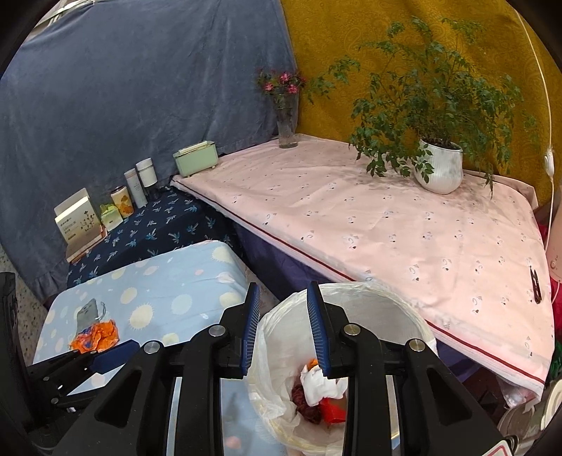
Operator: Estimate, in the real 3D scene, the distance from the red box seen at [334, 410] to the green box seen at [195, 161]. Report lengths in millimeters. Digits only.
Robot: 935
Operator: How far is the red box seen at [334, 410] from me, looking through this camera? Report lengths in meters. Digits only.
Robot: 0.263
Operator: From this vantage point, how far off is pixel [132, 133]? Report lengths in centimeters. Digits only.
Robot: 71.1
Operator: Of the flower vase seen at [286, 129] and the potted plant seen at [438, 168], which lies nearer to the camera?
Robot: potted plant
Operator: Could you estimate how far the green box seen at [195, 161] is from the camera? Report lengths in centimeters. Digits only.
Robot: 82.2
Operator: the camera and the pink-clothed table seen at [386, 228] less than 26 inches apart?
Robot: Yes.
